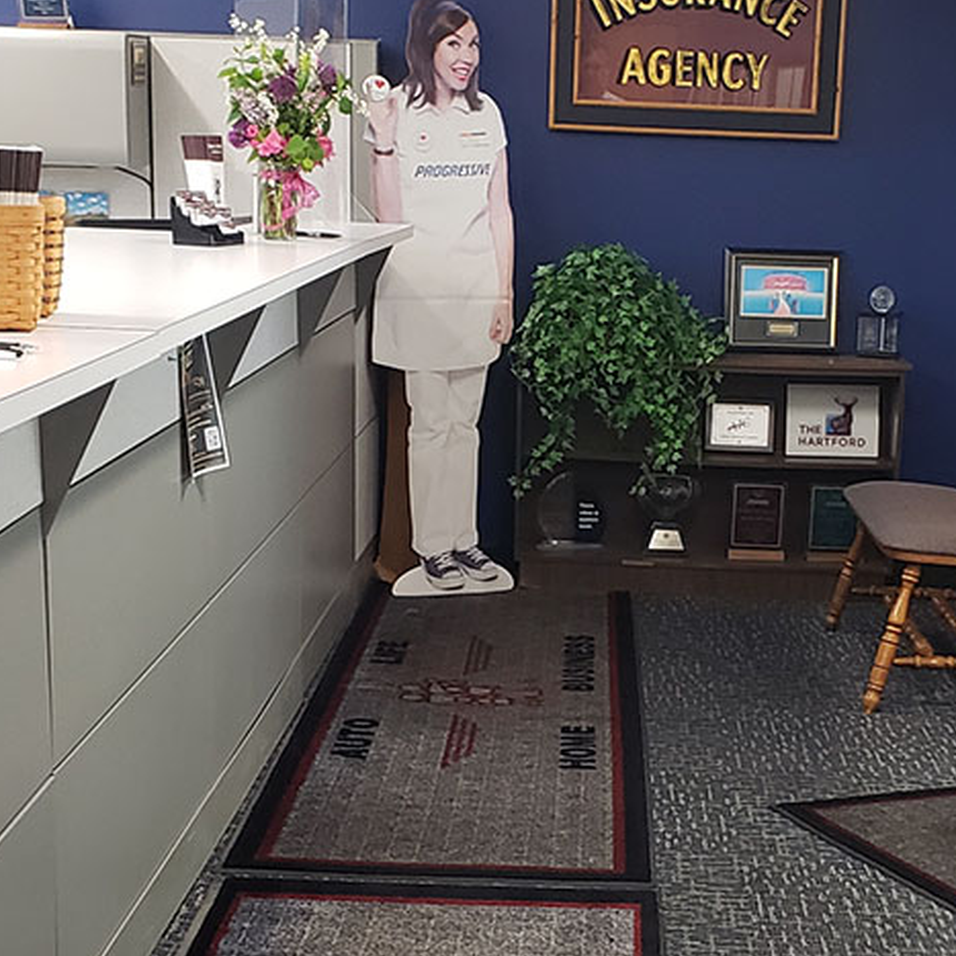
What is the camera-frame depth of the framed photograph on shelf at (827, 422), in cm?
609.8
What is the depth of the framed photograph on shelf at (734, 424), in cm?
605.5
